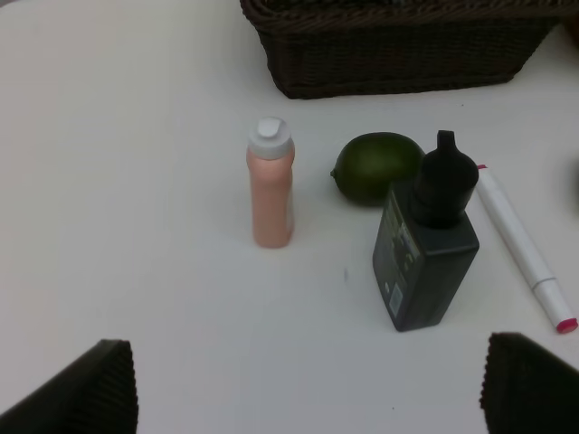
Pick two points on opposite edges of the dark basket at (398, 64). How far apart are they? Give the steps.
True size ≈ 24.8 cm
Opposite edges: (264, 49), (536, 49)
Size in pixels = 536 − 264 = 272 px
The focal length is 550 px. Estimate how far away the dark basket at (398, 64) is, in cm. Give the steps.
Depth = focal length × true size / size in pixels = 550 × 24.8 / 272 = 50.1 cm
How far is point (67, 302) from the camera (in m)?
0.405
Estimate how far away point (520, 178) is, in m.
0.486
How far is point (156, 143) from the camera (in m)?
0.506
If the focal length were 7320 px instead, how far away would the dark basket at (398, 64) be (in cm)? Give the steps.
Depth = focal length × true size / size in pixels = 7320 × 24.8 / 272 = 667.4 cm
